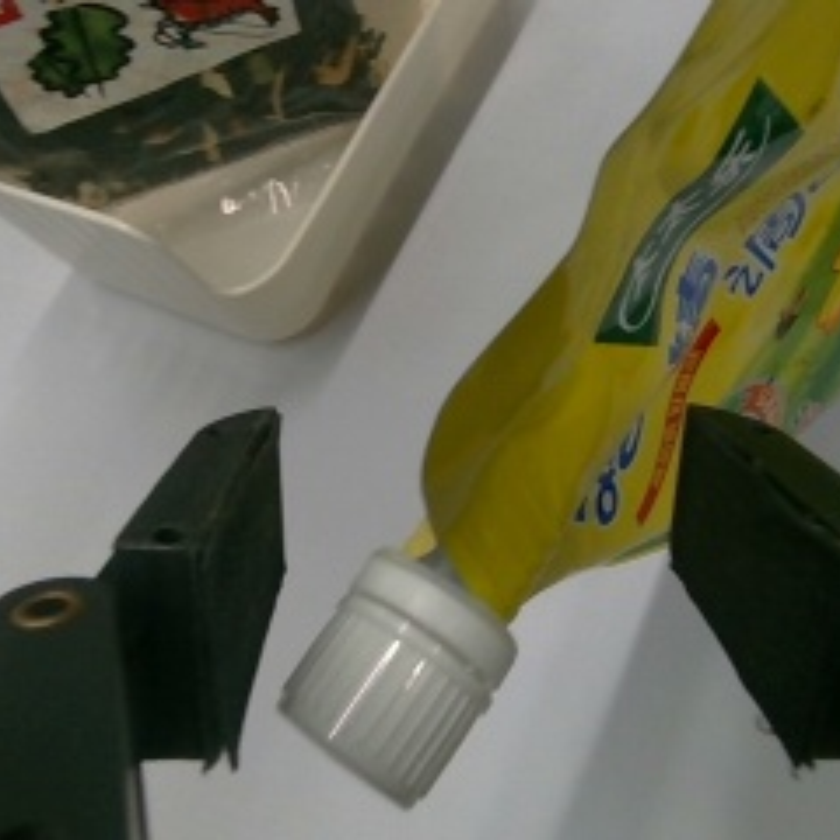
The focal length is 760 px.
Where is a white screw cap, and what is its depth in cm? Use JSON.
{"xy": [400, 673], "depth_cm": 8.0}
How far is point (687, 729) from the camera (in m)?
0.221
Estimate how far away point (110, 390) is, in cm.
31.4
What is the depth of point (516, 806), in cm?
22.3
